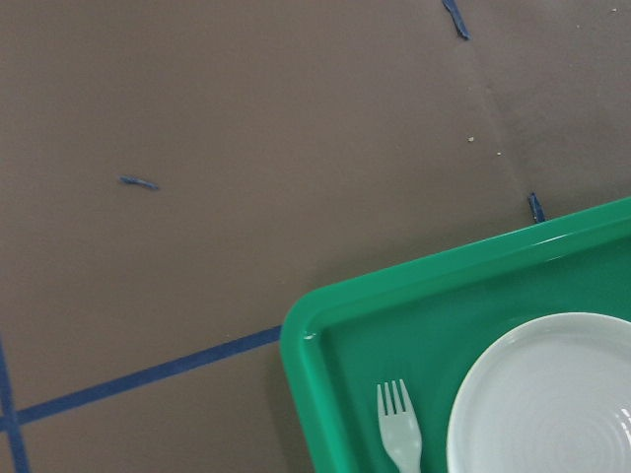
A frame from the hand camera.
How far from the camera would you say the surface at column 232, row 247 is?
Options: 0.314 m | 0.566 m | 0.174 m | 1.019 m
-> 0.314 m
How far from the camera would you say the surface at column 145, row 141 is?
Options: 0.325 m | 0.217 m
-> 0.325 m
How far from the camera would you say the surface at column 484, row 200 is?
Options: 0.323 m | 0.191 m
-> 0.323 m
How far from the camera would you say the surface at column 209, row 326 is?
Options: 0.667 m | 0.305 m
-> 0.305 m
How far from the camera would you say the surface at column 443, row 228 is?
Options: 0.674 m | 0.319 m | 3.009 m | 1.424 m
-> 0.319 m
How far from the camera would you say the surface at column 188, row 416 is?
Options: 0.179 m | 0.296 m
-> 0.296 m
